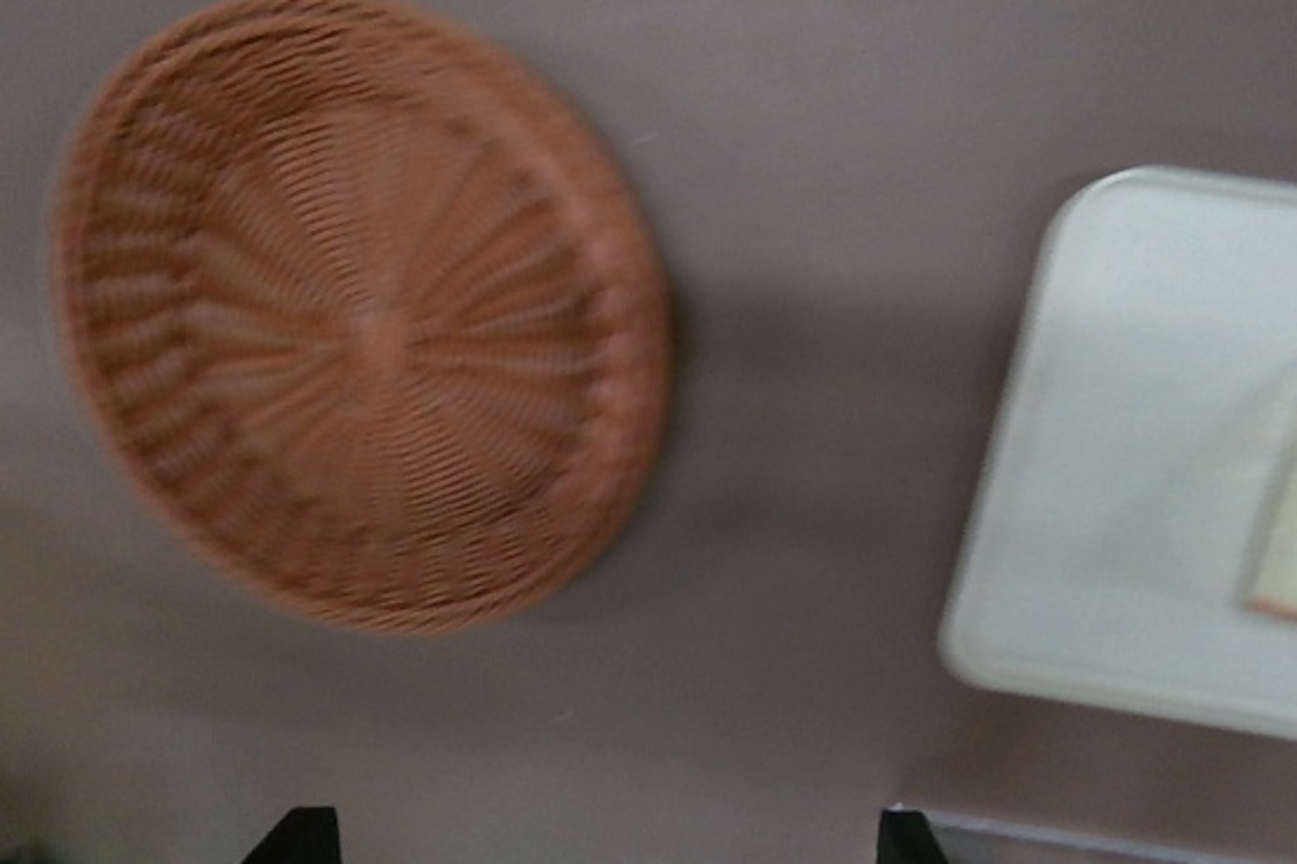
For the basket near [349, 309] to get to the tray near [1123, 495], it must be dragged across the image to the right.
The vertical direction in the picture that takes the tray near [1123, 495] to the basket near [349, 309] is up.
